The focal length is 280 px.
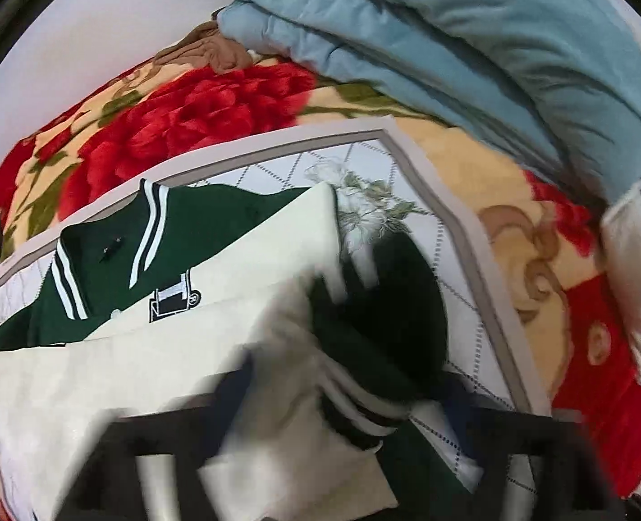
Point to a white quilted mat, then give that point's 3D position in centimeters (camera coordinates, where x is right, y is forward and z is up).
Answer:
[465,261], at (12.7, 22.1, 0.0)

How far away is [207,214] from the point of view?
0.721ft

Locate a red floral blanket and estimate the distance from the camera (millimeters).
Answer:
[201,112], 331 millimeters

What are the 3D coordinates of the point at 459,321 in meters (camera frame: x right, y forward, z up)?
(0.106, 0.190, -0.046)

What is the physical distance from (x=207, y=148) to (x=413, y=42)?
11.21 inches

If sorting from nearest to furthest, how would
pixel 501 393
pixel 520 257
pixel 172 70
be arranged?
1. pixel 501 393
2. pixel 520 257
3. pixel 172 70

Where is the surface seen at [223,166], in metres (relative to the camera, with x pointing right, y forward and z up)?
(-0.103, 0.272, 0.100)

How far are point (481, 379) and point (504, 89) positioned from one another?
324 mm

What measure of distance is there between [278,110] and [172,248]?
0.225 meters

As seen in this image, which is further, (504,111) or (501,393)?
(504,111)

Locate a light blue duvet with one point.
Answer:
(472, 35)

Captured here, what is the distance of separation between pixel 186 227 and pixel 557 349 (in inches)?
14.55

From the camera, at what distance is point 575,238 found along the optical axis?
24.6 centimetres

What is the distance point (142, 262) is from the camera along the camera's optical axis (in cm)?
20.9

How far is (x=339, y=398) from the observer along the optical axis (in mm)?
110

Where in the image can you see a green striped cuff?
(368, 414)

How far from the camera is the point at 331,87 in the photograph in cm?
34.3

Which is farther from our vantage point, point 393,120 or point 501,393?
point 393,120

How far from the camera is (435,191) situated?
26.0 cm

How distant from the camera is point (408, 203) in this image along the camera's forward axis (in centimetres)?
25.3

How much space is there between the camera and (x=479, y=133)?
29.6cm
